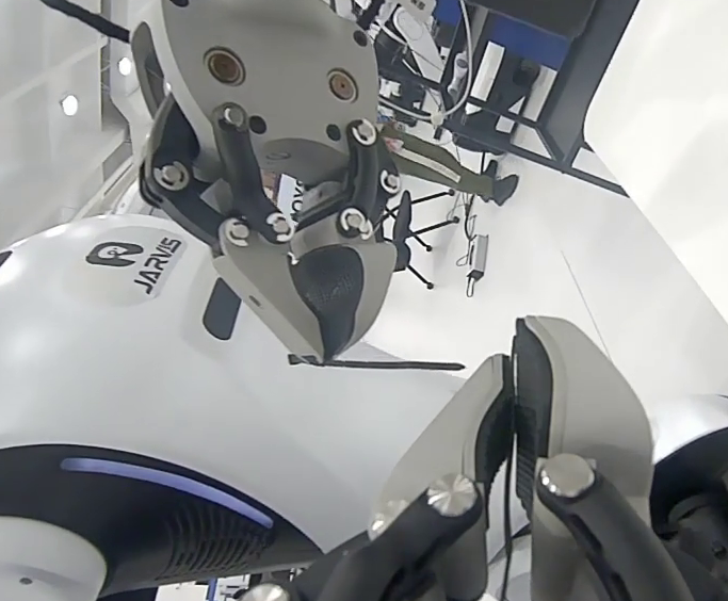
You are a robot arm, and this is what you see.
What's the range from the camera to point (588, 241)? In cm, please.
Around 182.0 cm
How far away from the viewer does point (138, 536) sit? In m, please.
Around 0.364 m
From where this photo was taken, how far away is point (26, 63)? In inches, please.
Around 186.7 in
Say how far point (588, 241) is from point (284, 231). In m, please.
Around 1.878 m
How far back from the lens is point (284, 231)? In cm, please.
Around 17.7 cm
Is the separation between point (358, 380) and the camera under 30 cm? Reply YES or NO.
NO
